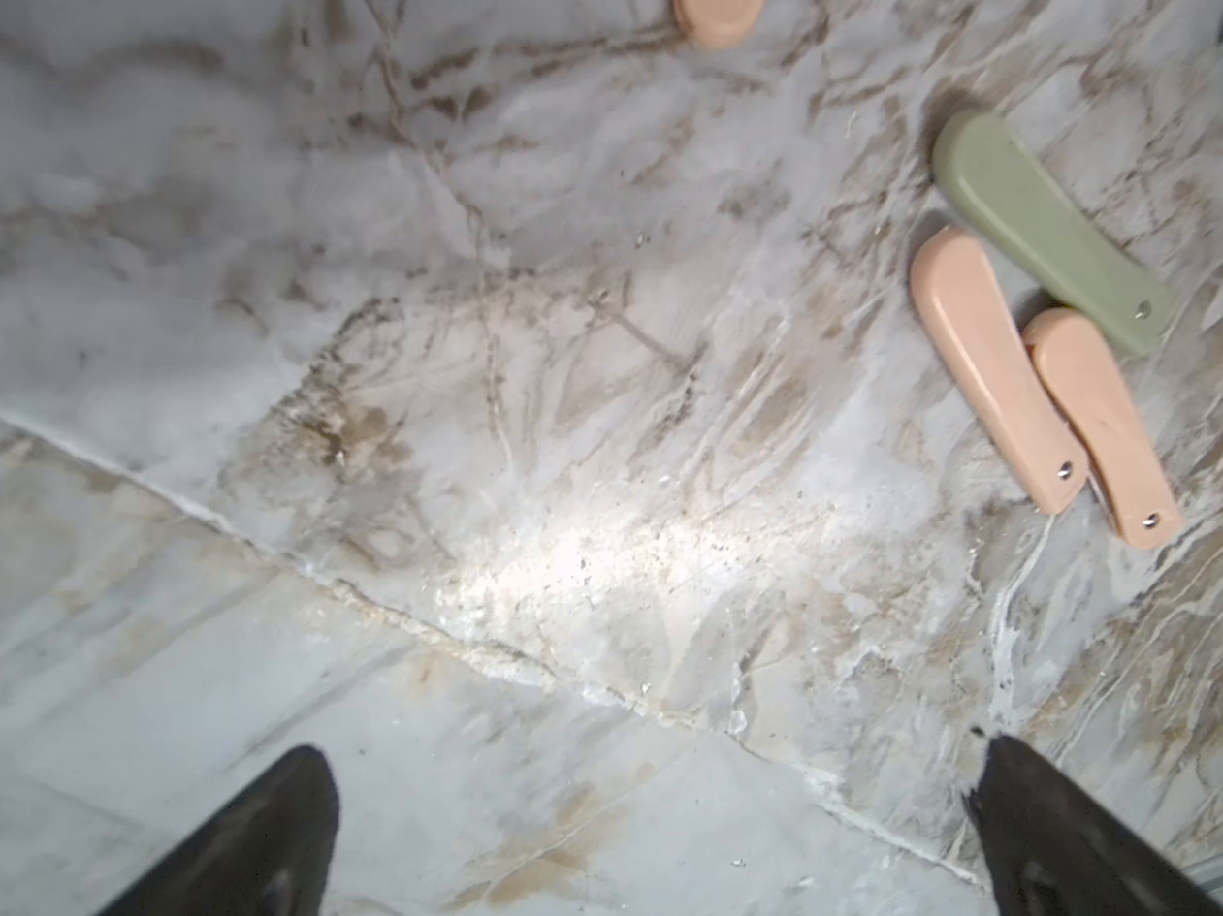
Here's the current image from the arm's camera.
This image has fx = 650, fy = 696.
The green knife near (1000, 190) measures 2 cm across.
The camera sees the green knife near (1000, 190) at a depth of 18 cm.
